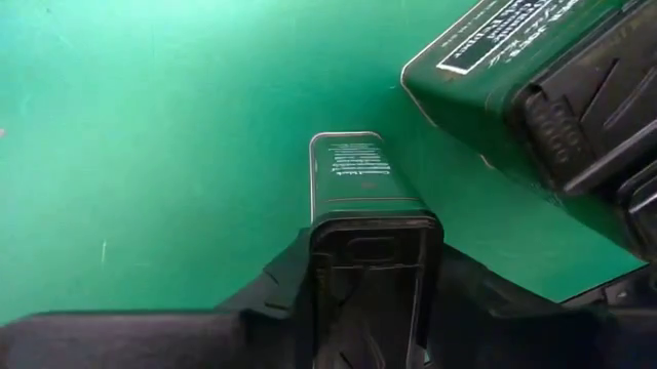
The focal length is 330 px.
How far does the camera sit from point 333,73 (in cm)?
14.0

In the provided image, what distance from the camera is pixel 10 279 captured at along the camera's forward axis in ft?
0.554

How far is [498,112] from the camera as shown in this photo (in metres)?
0.077

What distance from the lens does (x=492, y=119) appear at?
81 mm

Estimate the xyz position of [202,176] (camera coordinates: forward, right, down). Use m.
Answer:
(0.154, -0.060, -0.005)

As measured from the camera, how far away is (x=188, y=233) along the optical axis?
16.6 cm

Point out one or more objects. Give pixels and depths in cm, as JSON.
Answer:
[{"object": "dark lid", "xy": [375, 272], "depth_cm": 8.0}, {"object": "dark green pepper tin", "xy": [349, 175], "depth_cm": 10.1}]

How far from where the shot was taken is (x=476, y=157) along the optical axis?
16.1 cm

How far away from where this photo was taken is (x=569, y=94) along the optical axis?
6.6 cm

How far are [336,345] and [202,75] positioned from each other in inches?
4.51

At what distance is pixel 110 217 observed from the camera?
0.159 meters

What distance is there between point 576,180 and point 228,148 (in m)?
0.128

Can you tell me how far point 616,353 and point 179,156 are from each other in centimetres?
15.4

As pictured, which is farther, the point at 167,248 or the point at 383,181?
the point at 167,248

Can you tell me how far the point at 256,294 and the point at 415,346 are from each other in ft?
0.160

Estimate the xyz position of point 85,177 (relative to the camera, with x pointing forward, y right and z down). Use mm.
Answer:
(150, -112, -4)

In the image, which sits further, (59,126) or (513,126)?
(59,126)
